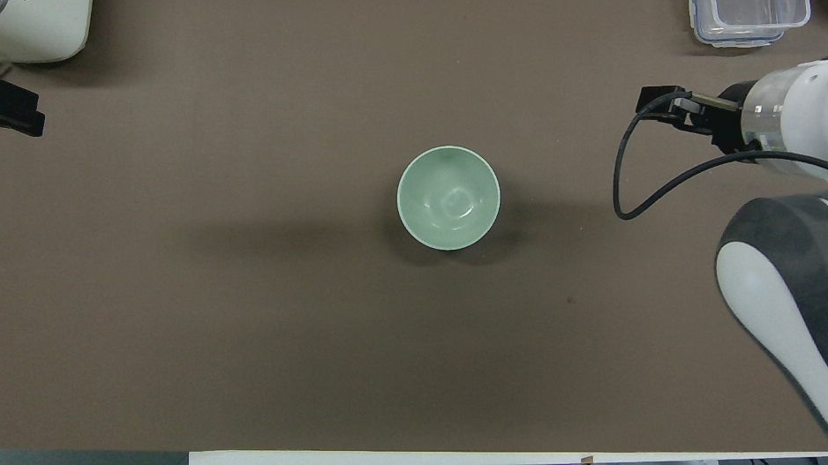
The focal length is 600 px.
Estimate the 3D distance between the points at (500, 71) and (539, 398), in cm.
45.4
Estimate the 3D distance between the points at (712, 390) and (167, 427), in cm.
73.6
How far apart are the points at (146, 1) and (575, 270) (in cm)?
73.0
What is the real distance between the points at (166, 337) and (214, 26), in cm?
43.9
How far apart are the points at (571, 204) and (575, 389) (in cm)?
25.0
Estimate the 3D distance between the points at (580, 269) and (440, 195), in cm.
22.0
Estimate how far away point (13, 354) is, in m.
0.82
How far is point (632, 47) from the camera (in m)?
0.88
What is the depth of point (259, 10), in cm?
88.3
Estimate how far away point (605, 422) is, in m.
0.82
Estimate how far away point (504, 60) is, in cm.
87.5
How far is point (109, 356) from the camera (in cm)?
81.8
